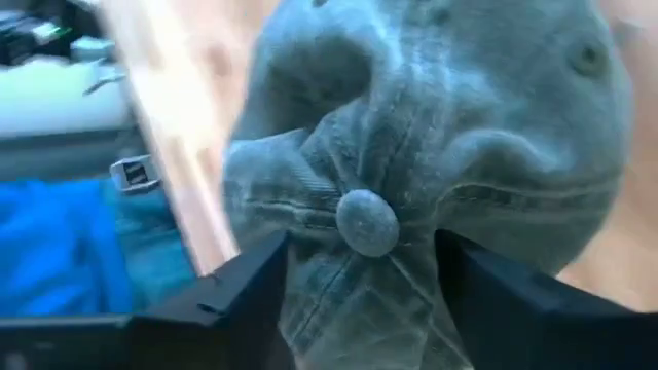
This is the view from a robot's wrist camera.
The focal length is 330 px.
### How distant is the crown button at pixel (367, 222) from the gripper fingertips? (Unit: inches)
approx 0.7 in

